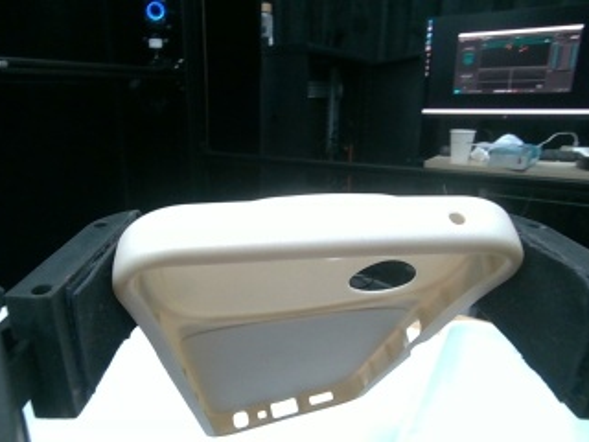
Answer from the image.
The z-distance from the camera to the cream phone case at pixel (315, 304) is 0.10 metres.
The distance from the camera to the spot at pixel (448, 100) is 1.57 metres.
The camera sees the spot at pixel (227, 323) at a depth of 0.10 metres.
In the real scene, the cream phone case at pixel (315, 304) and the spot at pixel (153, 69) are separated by 1.55 metres, point to point.
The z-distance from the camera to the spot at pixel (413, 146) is 1.68 metres.
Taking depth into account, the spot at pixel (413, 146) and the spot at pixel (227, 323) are 1.69 metres apart.
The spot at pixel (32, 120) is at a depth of 1.18 metres.
